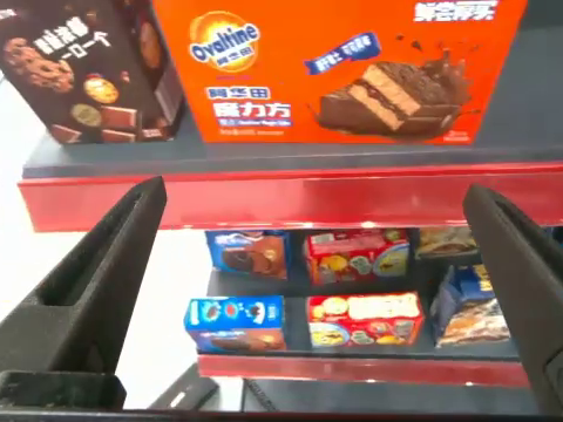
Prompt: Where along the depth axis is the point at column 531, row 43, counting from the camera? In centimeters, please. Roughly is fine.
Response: 27 centimeters

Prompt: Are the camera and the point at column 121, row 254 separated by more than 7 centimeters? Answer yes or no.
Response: yes

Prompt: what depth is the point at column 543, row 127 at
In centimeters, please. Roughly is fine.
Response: 21 centimeters

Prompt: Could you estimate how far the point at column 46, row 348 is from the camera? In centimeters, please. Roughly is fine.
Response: 7 centimeters

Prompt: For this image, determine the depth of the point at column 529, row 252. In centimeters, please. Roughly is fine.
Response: 9 centimeters

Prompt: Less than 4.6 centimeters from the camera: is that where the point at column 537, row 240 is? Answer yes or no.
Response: no

